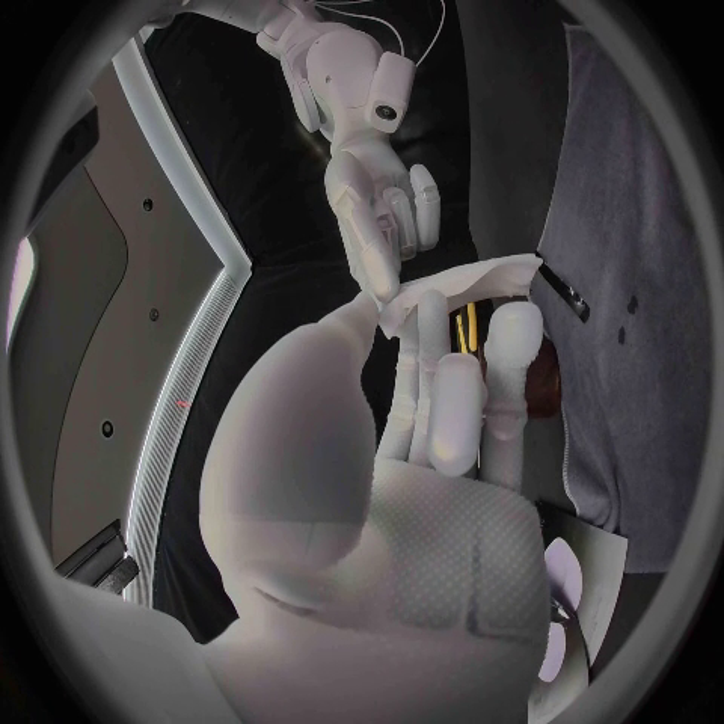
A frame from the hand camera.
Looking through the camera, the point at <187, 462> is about 88 centimeters away.
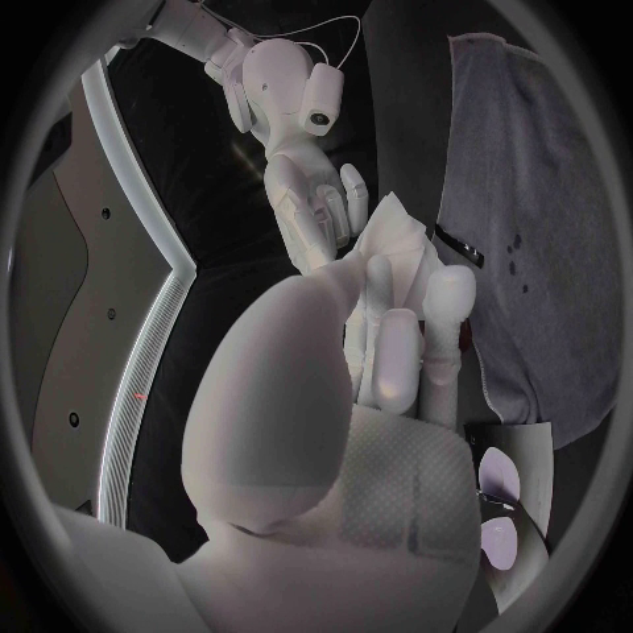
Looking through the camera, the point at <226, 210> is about 95 centimeters away.
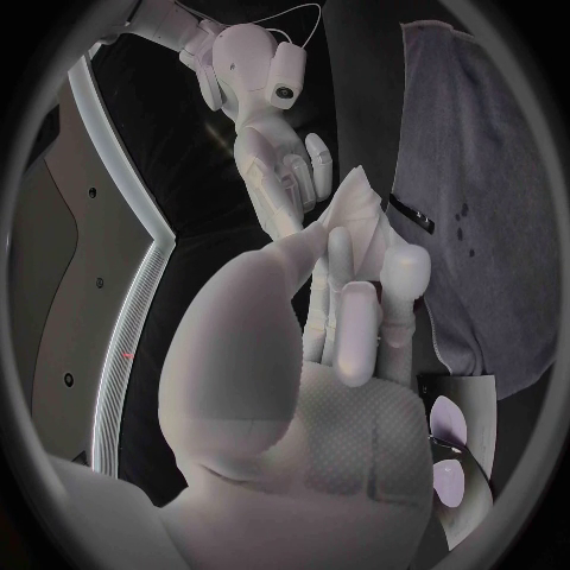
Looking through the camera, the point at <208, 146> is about 77 centimeters away.
